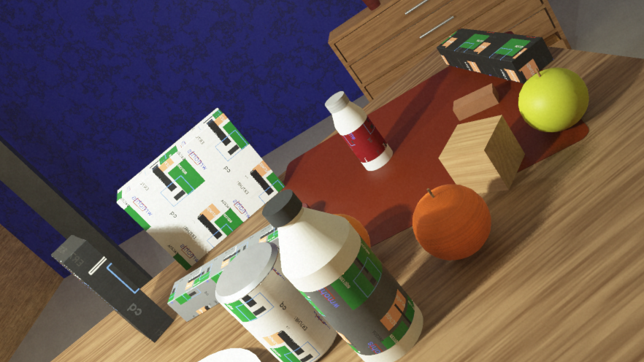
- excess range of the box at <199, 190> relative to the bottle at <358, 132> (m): 0.131
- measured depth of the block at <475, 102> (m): 0.708
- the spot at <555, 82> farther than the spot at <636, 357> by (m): 0.190
